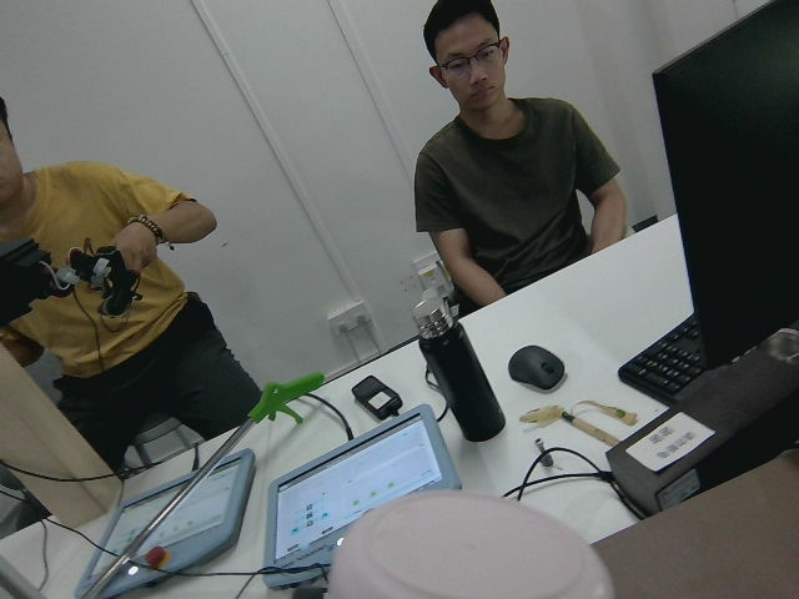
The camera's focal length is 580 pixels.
**Question:** how wide the dark bottle seen at column 447, row 350 is (mm)? Number only.
**Answer:** 66

**Question:** depth check: the dark bottle seen at column 447, row 350 vs the black monitor seen at column 728, row 96, which is farther
**Answer:** dark bottle

**Question:** how long the dark bottle seen at column 447, row 350 in real life
(in mm) Number only.
**Answer:** 235

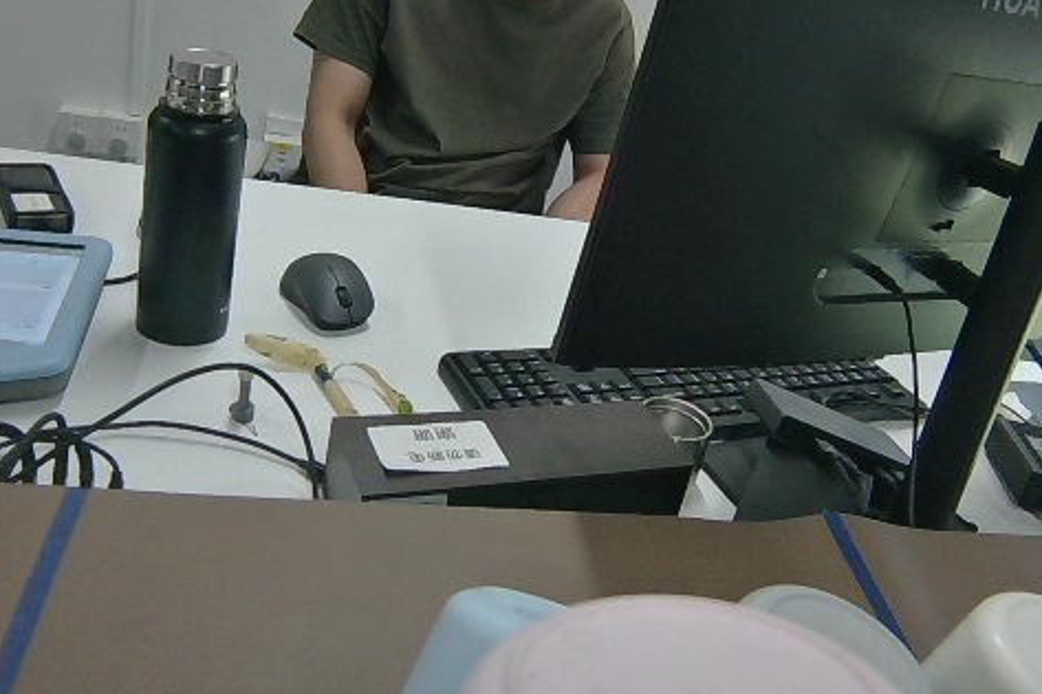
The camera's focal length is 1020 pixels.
**Question:** depth check: the dark bottle seen at column 197, row 133 vs the black monitor seen at column 862, row 34, which is farther
**Answer:** dark bottle

